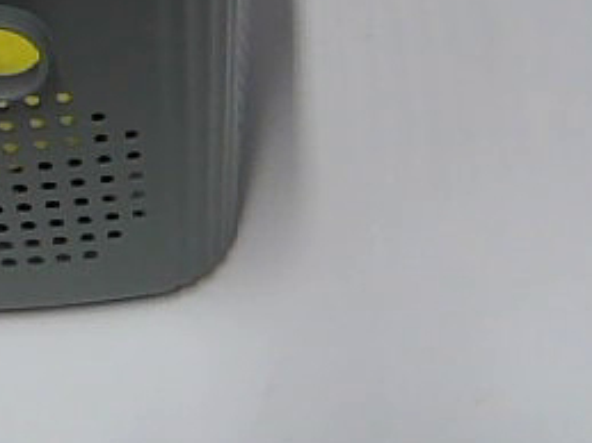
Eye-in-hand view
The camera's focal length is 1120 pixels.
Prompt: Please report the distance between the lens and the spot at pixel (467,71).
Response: 49.4 centimetres, roughly.

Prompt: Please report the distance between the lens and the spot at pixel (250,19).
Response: 51.8 centimetres, roughly.

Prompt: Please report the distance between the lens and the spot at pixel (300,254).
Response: 42.9 centimetres, roughly.

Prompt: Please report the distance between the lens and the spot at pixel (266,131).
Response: 47.2 centimetres, roughly.

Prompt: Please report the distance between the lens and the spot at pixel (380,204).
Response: 44.5 centimetres, roughly.

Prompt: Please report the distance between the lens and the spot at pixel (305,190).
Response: 45.1 centimetres, roughly.

